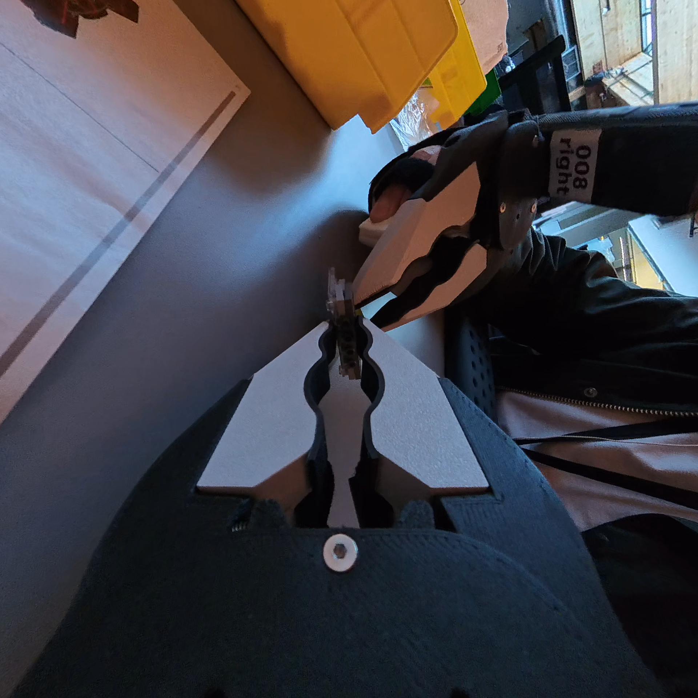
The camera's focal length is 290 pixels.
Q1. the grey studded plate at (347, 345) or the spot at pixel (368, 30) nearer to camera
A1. The grey studded plate at (347, 345) is in front.

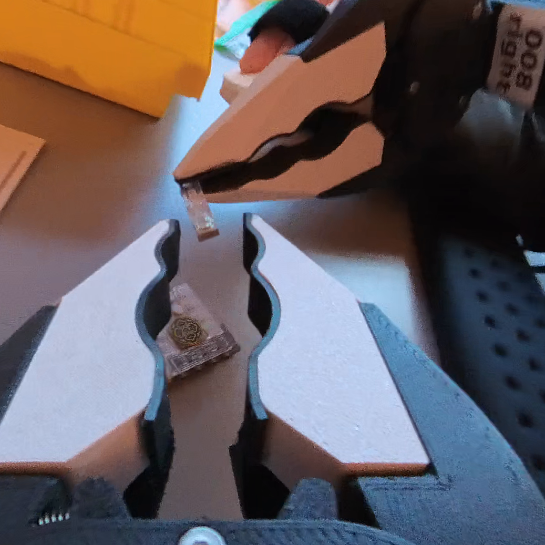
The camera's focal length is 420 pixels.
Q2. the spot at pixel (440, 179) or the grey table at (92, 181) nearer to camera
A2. The grey table at (92, 181) is in front.

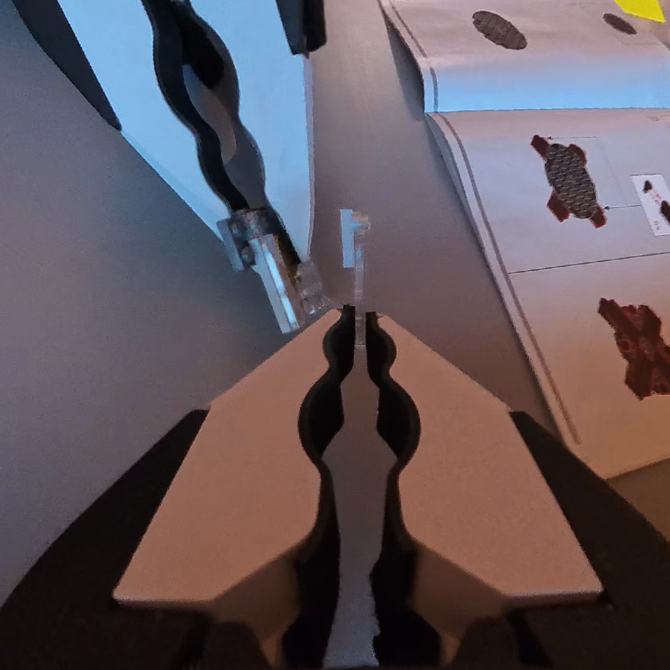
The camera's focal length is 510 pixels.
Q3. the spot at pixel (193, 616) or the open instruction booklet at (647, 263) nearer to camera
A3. The spot at pixel (193, 616) is in front.

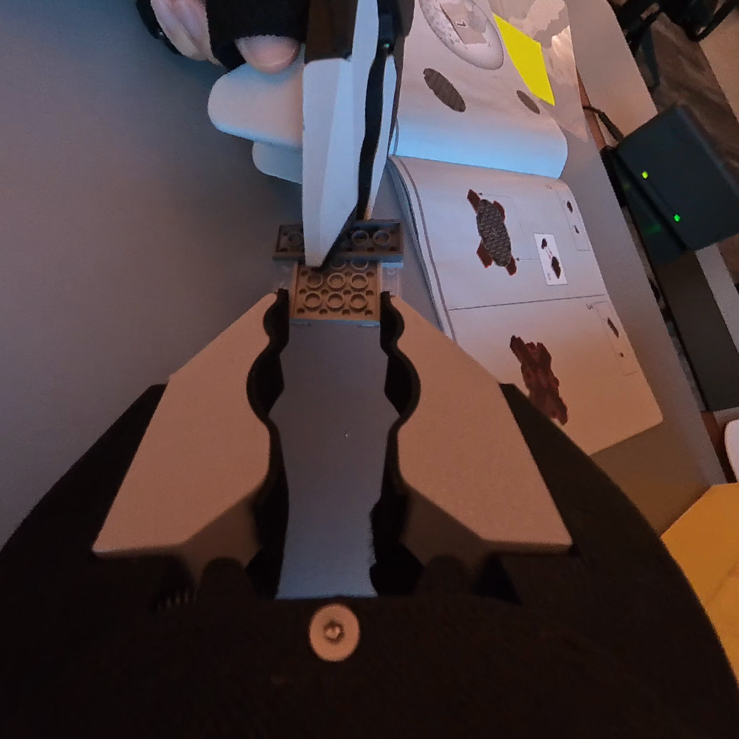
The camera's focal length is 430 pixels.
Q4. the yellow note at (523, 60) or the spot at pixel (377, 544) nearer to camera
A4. The spot at pixel (377, 544) is in front.

